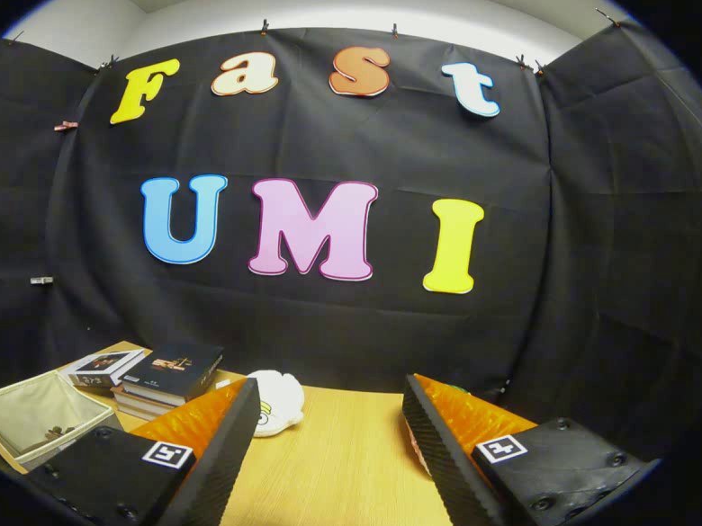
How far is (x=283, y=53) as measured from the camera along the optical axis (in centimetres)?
74.0

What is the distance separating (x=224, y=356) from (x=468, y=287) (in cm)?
85.5

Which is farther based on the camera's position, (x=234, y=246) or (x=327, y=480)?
(x=234, y=246)

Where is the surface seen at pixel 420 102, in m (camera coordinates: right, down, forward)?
(0.232, -0.590, 0.797)

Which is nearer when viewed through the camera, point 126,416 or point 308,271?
point 126,416

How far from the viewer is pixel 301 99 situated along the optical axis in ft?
2.530

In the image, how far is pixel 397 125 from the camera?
31.75 inches

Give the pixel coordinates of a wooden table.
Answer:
(335,485)

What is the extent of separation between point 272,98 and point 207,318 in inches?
33.37

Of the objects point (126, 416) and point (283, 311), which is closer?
point (126, 416)

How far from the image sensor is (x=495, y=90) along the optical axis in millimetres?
794

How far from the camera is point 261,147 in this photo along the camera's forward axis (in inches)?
31.35

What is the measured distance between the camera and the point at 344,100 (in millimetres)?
785

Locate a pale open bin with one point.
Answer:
(38, 420)

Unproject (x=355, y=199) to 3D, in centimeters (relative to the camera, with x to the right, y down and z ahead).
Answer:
(1.6, -21.2, 83.8)

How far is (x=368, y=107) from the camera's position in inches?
31.22

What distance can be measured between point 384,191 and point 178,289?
2.460 ft

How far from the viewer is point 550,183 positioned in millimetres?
860

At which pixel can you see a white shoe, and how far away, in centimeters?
[279, 402], 55.6 centimeters

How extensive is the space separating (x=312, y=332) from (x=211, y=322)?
33.9 centimetres
